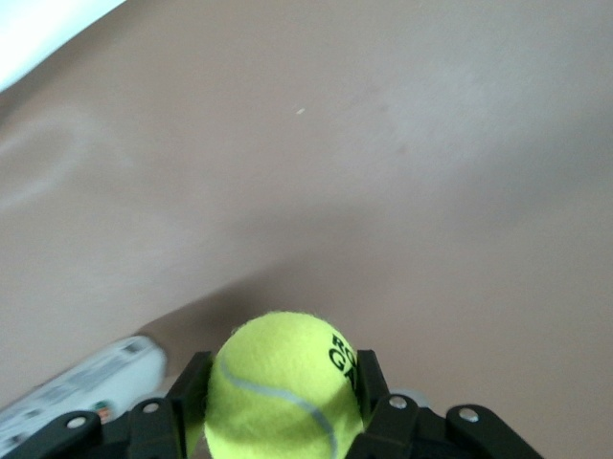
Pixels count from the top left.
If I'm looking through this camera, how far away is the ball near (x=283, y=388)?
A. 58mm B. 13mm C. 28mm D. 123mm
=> D
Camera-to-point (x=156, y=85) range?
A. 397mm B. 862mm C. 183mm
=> A
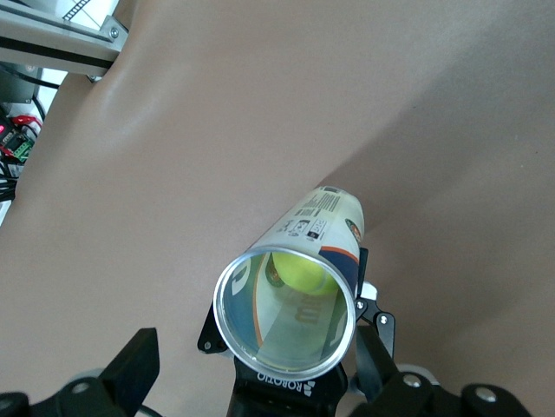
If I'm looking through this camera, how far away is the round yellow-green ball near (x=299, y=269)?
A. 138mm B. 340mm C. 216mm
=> C
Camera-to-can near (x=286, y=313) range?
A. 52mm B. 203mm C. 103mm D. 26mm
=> B
